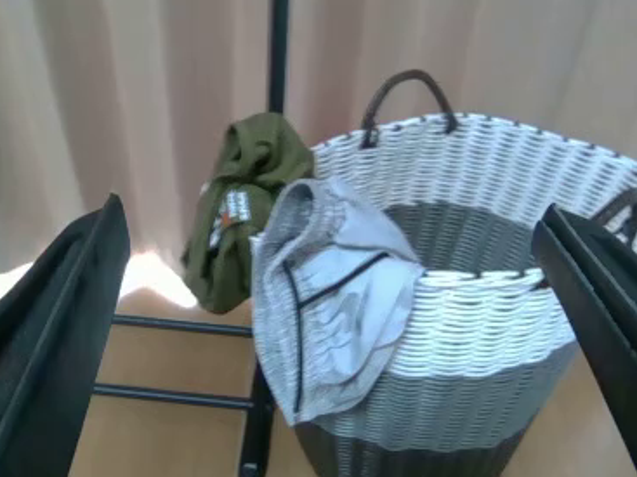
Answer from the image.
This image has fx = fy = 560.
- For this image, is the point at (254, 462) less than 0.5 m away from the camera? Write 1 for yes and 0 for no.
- 0
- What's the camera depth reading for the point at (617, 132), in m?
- 0.945 m
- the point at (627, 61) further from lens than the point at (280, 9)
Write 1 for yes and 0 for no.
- 1
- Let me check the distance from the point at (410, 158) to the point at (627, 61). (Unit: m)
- 0.409 m
